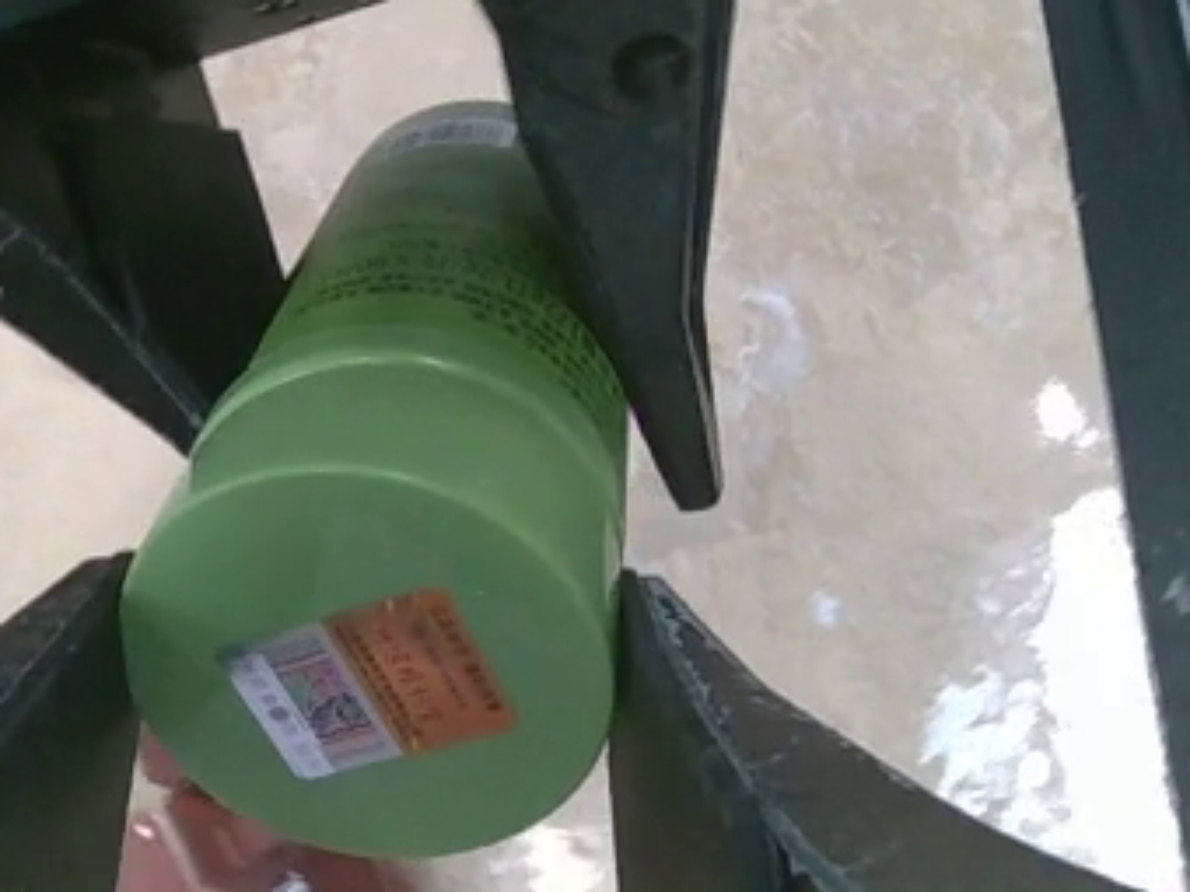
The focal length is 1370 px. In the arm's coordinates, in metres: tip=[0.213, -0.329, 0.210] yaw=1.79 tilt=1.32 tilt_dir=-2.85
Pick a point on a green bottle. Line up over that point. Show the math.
Green bottle: pixel (369, 589)
Spot straight below the gripper: (374, 606)
Gap right in the image ≈ 0.007 m
Gap up in the image ≈ -0.006 m
Image right, in the arm's axes = (cos(yaw), sin(yaw)) = (cos(1.79), sin(1.79)) = (-0.217, 0.976)
Image up, in the arm's axes = (-sin(yaw), cos(yaw)) = (-0.976, -0.217)
Move = gap right × image right + gap up × image up = 0.007 × (-0.217, 0.976) + (-0.006) × (-0.976, -0.217) = (0.004, 0.008) m
Target = tip + move = (0.213, -0.329) + (0.004, 0.008) = (0.217, -0.321) m
Length of the move = √(0.004² + 0.008²) = 0.009 m
Lined up before the move (within 0.02 m)? 0.009 < 0.02, so yes
